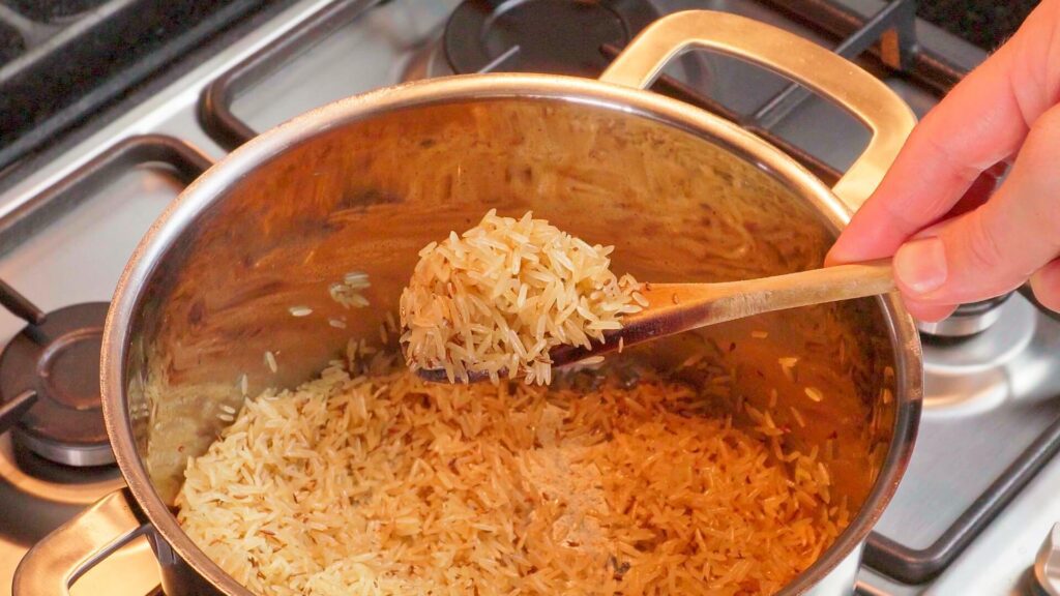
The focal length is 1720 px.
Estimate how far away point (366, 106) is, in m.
0.522
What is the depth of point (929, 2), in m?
0.695
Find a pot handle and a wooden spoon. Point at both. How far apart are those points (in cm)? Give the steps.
Pot handle: at (783, 64), depth ≈ 52.0 cm
Wooden spoon: at (723, 305), depth ≈ 49.7 cm
Gap in the image plane ≈ 7.6 cm
Depth gap = 52.0 - 49.7 = 2.3 cm
Total distance = √(gap in the image plane² + depth gap²) = √(7.6² + 2.3²) = 7.9 cm
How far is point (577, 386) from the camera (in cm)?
59.6
